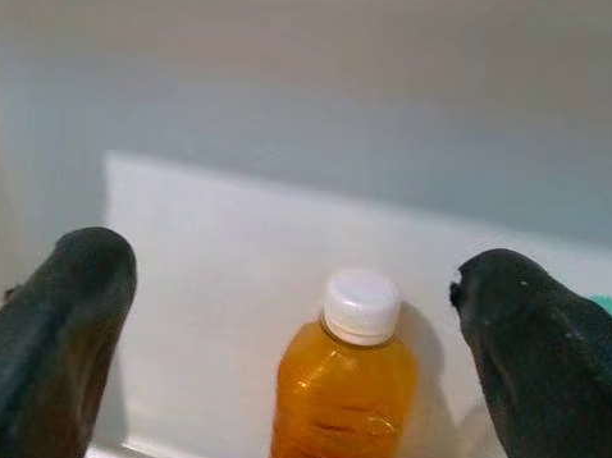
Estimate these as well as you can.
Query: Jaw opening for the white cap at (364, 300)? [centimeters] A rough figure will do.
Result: 3 cm
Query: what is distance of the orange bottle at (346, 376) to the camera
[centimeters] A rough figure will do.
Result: 21 cm
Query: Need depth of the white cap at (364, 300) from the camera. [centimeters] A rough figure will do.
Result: 20 cm
